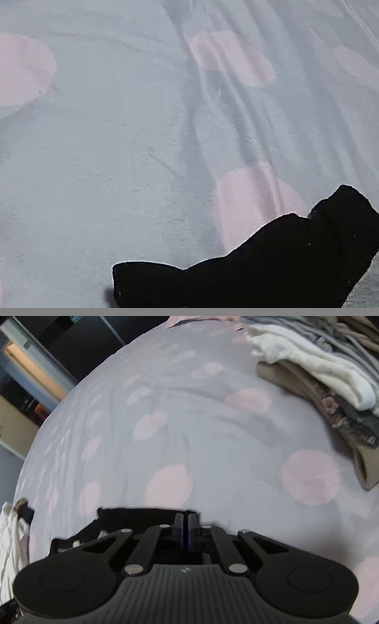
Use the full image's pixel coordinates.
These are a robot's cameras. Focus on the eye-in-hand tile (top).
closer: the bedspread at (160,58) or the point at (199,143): point at (199,143)
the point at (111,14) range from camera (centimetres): 32
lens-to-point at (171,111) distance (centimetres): 26
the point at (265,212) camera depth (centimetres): 24
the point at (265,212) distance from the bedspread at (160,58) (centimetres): 13
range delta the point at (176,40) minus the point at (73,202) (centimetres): 13
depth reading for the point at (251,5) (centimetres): 43
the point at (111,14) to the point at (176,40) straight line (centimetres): 5
